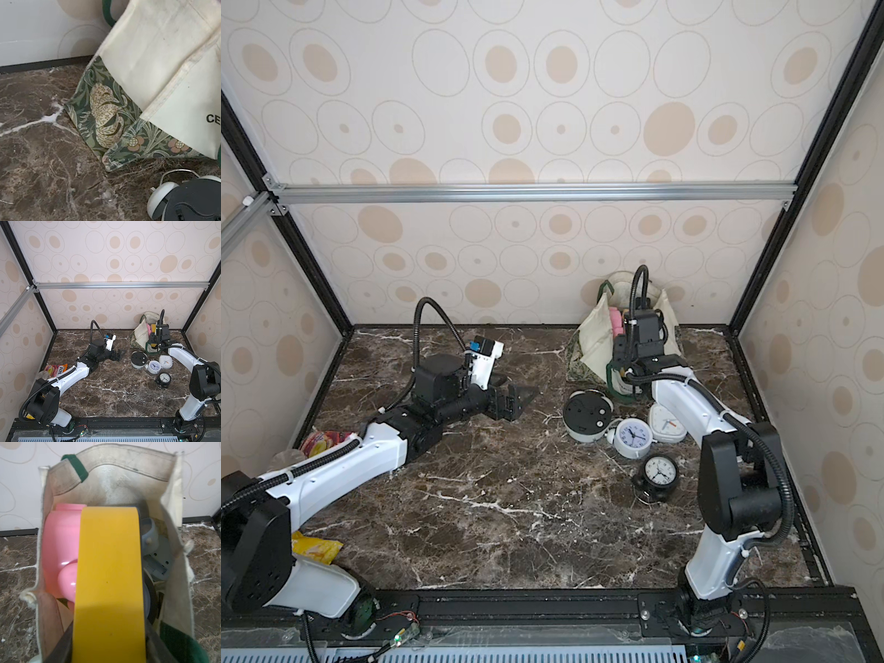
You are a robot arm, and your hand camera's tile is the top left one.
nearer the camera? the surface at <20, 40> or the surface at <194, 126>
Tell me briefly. Should be the surface at <194, 126>.
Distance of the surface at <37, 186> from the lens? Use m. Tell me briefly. It's roughly 0.352 metres from the lens.
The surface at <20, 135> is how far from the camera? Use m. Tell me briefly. It's roughly 0.398 metres from the lens.
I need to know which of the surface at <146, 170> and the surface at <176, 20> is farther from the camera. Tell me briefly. The surface at <146, 170>.
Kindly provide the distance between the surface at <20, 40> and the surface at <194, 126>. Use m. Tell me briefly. About 0.309 metres, straight-line.
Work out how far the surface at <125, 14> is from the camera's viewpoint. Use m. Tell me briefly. Its depth is about 0.347 metres.
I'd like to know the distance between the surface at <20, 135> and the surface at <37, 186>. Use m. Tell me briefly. Roughly 0.074 metres in a straight line.
